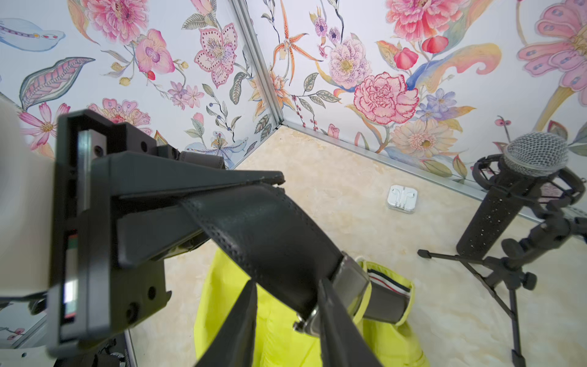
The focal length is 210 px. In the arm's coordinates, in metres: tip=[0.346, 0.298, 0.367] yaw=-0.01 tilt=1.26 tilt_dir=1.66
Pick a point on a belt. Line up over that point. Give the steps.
Belt: pixel (270, 242)
Where the gripper would land: (288, 293)
Gap right in the picture ≈ -0.001 m
Gap up in the picture ≈ 0.011 m
Picture right, in the arm's axes = (cos(yaw), sin(yaw)) = (cos(-0.01), sin(-0.01)) = (1.000, -0.010)
Picture up, in the arm's axes = (-sin(yaw), cos(yaw)) = (0.010, 1.000)
Move = gap right · picture right + gap up · picture up = -0.001 · (1.000, -0.010) + 0.011 · (0.010, 1.000) = (-0.001, 0.011) m
Target = tip + move = (0.346, 0.298) + (-0.001, 0.011) = (0.345, 0.309) m
Distance to move = √((-0.001)² + 0.011²) = 0.011 m
Lined up to begin with (within 0.02 m)? 0.011 < 0.02, so yes
